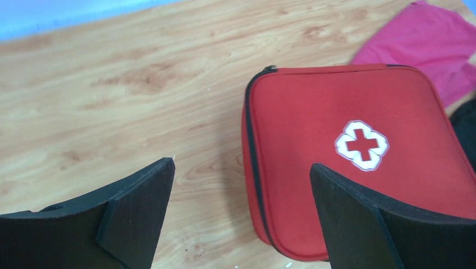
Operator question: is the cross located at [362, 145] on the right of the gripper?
Yes.
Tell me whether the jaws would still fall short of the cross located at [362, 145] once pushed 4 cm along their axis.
Yes.
